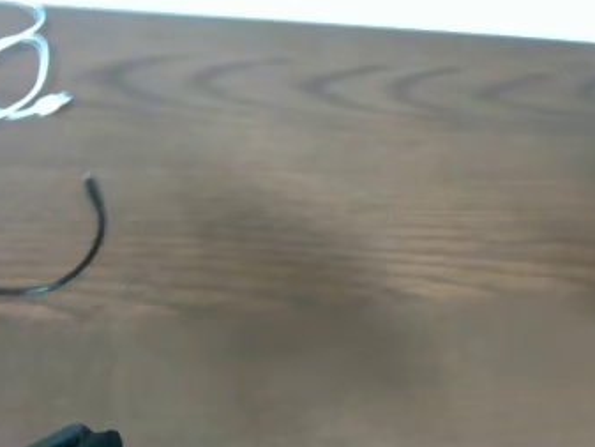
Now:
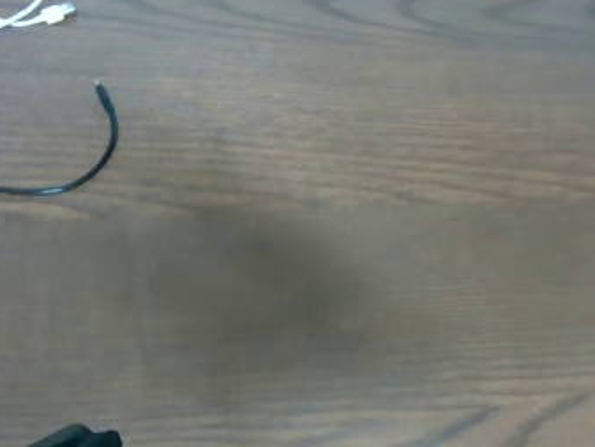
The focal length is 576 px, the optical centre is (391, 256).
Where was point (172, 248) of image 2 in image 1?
[153, 350]
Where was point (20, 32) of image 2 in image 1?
[14, 124]
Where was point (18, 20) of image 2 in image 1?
[15, 111]
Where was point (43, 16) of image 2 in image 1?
[38, 107]
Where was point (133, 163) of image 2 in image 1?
[119, 259]
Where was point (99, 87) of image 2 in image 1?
[90, 180]
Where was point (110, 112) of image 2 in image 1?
[98, 206]
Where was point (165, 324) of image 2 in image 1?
[141, 432]
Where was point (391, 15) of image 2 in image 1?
[384, 99]
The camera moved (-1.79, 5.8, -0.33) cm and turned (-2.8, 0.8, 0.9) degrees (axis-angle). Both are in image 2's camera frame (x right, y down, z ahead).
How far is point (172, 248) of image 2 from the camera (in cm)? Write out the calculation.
Same point in image 1: (153, 350)
Lens distortion: small
With the camera's turn undone = (153, 350) rotated by (2.8, -0.8, -0.9) degrees = (147, 326)
Parallax in y = 326 - 248 = 78 px
Pixels from centre = 326 - 256 = 70 px
Depth = (focal length × move down - pixels from centre × move ahead) / parallax = (576 × 5.8 - 70 × (-0.33)) / 78 = (3340.8 - (-23.1)) / 78 = 3363.9 / 78 = 43.1 cm
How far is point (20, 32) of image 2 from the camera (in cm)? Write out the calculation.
Same point in image 1: (14, 124)
Lens distortion: small
With the camera's turn undone = (14, 124) rotated by (2.8, -0.8, -0.9) degrees = (-5, 99)
Parallax in y = 99 - 32 = 67 px
Pixels from centre = 99 - 256 = -157 px
Depth = (focal length × move down - pixels from centre × move ahead) / parallax = (576 × 5.8 - (-157) × (-0.33)) / 67 = (3340.8 - 51.81) / 67 = 3288.99 / 67 = 49.1 cm
